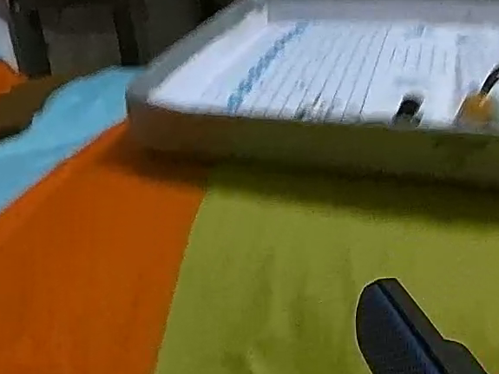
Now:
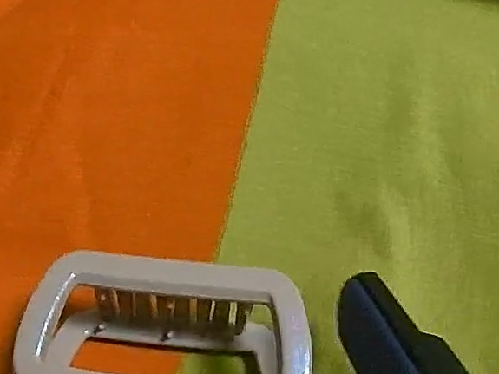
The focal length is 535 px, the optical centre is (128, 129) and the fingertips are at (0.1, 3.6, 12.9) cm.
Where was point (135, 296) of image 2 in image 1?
out of view
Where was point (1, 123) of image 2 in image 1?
[14, 312]
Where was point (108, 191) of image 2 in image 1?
[84, 354]
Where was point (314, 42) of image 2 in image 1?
[214, 254]
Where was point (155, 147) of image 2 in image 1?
[109, 329]
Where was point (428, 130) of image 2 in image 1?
[280, 308]
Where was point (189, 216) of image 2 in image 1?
[131, 369]
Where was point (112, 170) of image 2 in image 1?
[84, 343]
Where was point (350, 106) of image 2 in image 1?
[233, 295]
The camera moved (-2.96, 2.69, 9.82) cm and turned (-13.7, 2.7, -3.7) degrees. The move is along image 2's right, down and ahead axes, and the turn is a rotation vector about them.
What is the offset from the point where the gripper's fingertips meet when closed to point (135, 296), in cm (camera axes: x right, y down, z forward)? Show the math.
Same point in image 1: out of view, so can't triangulate
Depth: about 10.9 cm
Right of the camera = (x - centre x) * depth / focal length = (135 - 128) * 10.9 / 535 = 0.1 cm
Down from the camera = (y - centre y) * depth / focal length = (296 - 129) * 10.9 / 535 = 3.4 cm
Offset = (right, down, depth) - fingertips = (0.1, 3.4, 10.9) - (0.1, 3.6, 12.9) = (0.0, -0.2, -2.0) cm
Between the fingers? yes
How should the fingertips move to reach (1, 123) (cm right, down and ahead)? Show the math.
Same point in image 1: (14, 312)
Lens distortion: too large to triangulate
Depth: about 16.7 cm
Right of the camera = (x - centre x) * depth / focal length = (1 - 128) * 16.7 / 535 = -4.0 cm
Down from the camera = (y - centre y) * depth / focal length = (123 - 129) * 16.7 / 535 = -0.2 cm
Offset = (right, down, depth) - fingertips = (-4.0, -0.2, 16.7) - (0.1, 3.6, 12.9) = (-4.1, -3.8, 3.8) cm
Between the fingers? no
